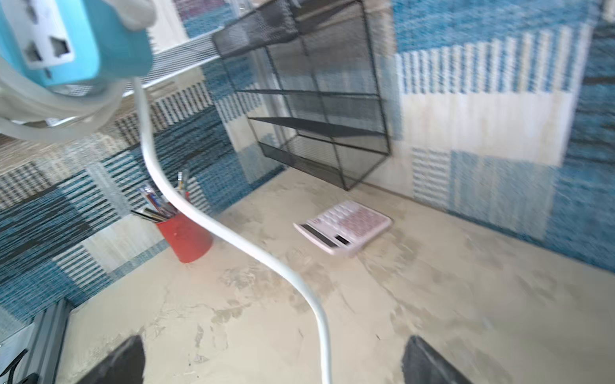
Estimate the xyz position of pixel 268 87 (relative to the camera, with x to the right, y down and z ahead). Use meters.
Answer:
(-0.117, -0.280, 0.769)

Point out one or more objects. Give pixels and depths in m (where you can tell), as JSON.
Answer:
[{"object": "pink calculator", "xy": [345, 227], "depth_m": 0.504}, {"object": "trailing cord", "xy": [325, 349]}, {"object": "white cord", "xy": [23, 123]}]

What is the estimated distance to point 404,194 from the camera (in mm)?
581

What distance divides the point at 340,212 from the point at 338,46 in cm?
29.9

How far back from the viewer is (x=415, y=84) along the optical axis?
45.8 centimetres

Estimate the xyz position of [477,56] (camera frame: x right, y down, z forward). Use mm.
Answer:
(214, -160, 376)

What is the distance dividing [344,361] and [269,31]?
17.64 inches

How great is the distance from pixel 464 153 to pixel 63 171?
815 millimetres

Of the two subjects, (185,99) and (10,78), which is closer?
(10,78)

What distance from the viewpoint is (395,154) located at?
0.55 m

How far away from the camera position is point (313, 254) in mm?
504

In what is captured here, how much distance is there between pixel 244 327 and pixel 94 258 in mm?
514

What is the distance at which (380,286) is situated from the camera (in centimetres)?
41.3

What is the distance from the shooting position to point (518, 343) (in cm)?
31.5

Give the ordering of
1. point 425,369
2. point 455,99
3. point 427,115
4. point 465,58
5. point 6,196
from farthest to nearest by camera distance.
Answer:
point 6,196
point 427,115
point 455,99
point 465,58
point 425,369

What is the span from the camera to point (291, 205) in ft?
2.17

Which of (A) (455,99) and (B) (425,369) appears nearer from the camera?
(B) (425,369)

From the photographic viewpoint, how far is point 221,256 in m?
0.58
